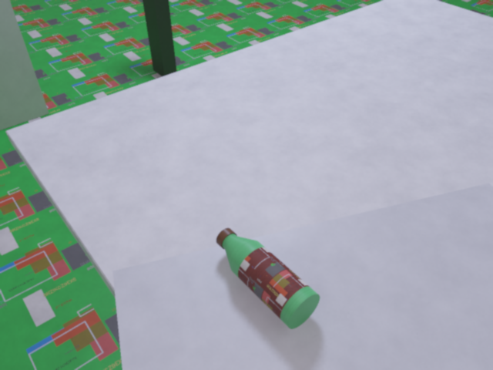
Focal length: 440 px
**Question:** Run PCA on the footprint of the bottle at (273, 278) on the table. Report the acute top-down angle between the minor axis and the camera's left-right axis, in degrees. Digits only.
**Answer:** 40

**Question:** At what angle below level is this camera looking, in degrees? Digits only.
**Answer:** 42

